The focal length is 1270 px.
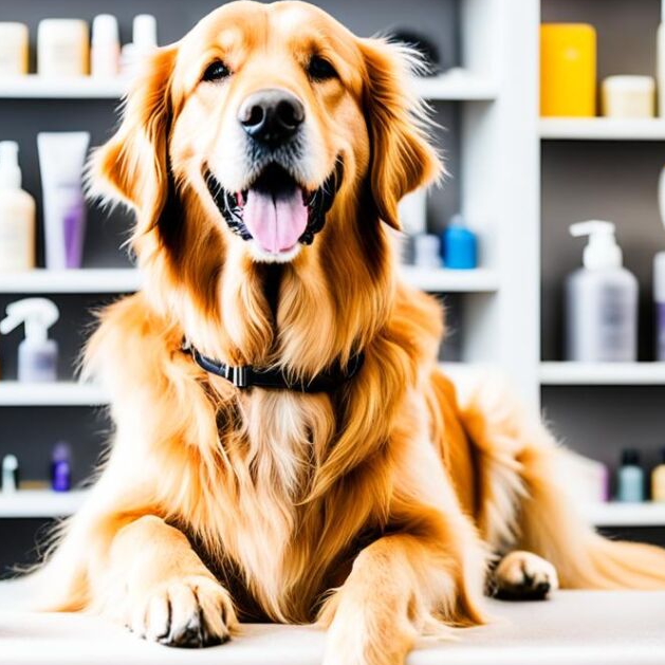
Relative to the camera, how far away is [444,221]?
277 cm

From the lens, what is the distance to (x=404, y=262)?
2.64 m

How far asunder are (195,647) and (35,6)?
6.71 ft

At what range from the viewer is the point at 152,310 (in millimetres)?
1284

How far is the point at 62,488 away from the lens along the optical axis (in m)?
2.49

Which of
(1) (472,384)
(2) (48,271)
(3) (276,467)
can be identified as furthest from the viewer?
(2) (48,271)

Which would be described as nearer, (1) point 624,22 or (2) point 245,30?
(2) point 245,30

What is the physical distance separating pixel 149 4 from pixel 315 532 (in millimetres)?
1804

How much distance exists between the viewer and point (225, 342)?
3.97ft

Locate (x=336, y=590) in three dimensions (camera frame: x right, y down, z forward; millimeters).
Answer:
(4, 228, 1123)

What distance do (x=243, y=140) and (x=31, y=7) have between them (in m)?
1.68

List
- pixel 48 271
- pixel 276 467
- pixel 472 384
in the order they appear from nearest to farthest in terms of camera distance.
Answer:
pixel 276 467 < pixel 472 384 < pixel 48 271

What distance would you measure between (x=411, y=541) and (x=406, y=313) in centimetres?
26

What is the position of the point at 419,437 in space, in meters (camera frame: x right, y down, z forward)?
(0.08, 0.10, 1.23)

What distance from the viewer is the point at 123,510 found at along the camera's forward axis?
1186 mm

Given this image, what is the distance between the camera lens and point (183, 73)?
128 cm

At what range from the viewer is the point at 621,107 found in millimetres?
2643

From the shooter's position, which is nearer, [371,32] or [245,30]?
[245,30]

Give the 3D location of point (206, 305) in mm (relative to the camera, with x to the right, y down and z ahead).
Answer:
(-123, -27, 1241)

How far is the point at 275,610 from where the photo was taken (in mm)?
1145

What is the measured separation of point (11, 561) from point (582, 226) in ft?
4.44

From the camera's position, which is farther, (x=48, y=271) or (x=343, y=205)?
(x=48, y=271)

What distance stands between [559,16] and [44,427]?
4.69 feet
